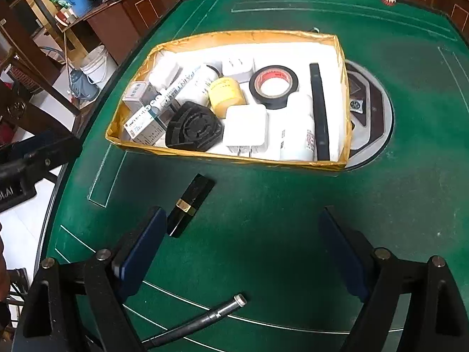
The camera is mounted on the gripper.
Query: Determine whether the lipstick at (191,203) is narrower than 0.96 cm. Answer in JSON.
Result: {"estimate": false}
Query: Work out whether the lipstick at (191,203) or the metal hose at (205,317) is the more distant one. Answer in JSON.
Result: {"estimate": "lipstick"}
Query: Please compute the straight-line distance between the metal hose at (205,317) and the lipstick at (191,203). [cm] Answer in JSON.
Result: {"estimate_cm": 11.8}
